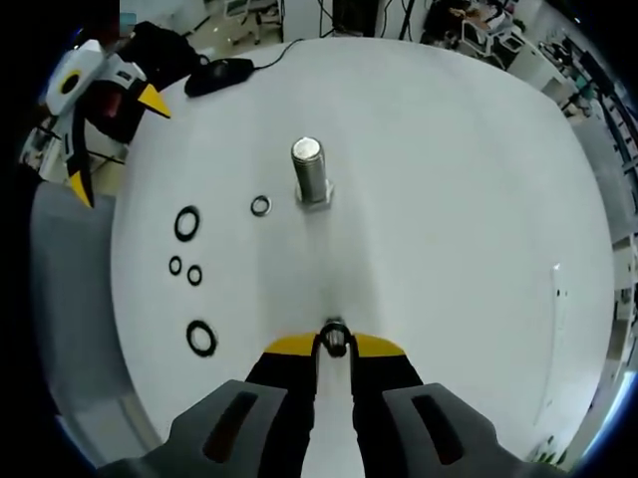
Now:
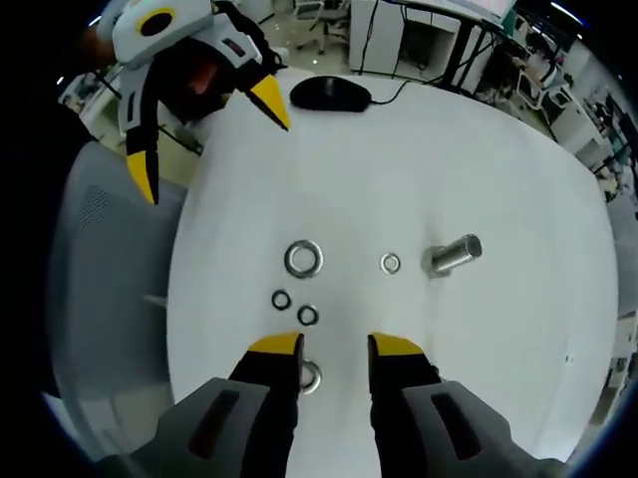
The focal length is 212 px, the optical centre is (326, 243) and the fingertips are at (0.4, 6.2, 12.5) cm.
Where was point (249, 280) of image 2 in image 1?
[154, 254]
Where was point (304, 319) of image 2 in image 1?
[192, 279]
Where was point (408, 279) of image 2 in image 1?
[281, 219]
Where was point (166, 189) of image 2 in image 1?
[101, 201]
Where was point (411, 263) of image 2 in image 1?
[282, 202]
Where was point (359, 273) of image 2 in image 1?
[232, 223]
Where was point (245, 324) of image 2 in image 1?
[157, 297]
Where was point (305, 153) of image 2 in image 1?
[194, 133]
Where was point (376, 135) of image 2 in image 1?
[254, 96]
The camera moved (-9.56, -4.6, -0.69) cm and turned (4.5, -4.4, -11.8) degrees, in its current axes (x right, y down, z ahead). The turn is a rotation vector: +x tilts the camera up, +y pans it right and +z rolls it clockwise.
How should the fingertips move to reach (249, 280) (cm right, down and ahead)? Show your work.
Same point in image 1: (154, 254)
Lens distortion: too large to triangulate
Depth ≈ 19.1 cm
Right of the camera ≈ -7.3 cm
Down from the camera ≈ 3.5 cm
Offset = (right, down, depth) - fingertips = (-7.3, 3.5, 19.1) - (0.4, 6.2, 12.5) = (-7.7, -2.7, 6.6) cm
Would the fingertips close on that exact spot? no
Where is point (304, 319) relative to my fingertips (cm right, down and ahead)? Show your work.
Same point in image 1: (192, 279)
Lens distortion: too large to triangulate
Depth ≈ 17.9 cm
Right of the camera ≈ -2.0 cm
Down from the camera ≈ 6.8 cm
Offset = (right, down, depth) - fingertips = (-2.0, 6.8, 17.9) - (0.4, 6.2, 12.5) = (-2.4, 0.6, 5.4) cm
Would the fingertips close on that exact spot? no
